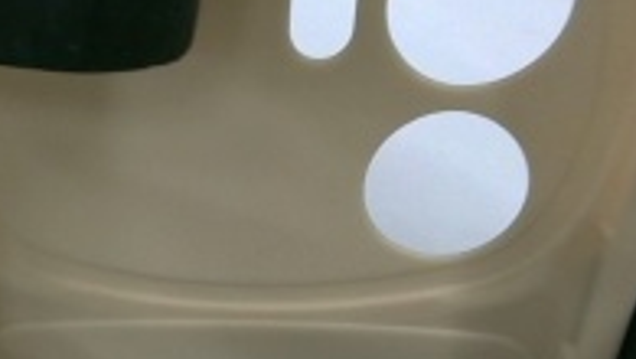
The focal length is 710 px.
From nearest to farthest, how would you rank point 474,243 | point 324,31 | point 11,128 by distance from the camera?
point 11,128 < point 474,243 < point 324,31

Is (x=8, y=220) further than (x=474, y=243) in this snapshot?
No

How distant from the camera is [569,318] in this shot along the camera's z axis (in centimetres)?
8.0

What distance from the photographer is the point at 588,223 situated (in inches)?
3.00

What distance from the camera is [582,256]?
7.8 centimetres

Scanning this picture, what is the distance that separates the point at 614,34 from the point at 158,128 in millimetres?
42

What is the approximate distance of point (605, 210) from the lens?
75mm

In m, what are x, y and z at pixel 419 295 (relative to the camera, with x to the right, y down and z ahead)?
(0.010, 0.012, 0.078)

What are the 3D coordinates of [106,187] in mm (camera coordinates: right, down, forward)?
(-21, 1, 67)

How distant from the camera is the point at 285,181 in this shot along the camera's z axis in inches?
2.75

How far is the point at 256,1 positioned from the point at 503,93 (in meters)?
0.03

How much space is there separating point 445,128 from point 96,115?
266 millimetres

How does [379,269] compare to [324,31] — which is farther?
[324,31]

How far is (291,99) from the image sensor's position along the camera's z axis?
6.7 cm

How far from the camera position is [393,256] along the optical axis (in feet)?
0.25

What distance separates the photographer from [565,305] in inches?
3.13

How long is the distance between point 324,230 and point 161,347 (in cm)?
2.1

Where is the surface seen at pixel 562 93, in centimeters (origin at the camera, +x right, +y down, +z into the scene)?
(2.2, -0.8, 7.2)

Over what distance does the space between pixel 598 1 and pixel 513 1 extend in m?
0.34

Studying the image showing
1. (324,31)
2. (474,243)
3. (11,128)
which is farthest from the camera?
(324,31)

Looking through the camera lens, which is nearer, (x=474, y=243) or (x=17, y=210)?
(x=17, y=210)

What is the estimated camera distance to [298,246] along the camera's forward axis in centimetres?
7.3
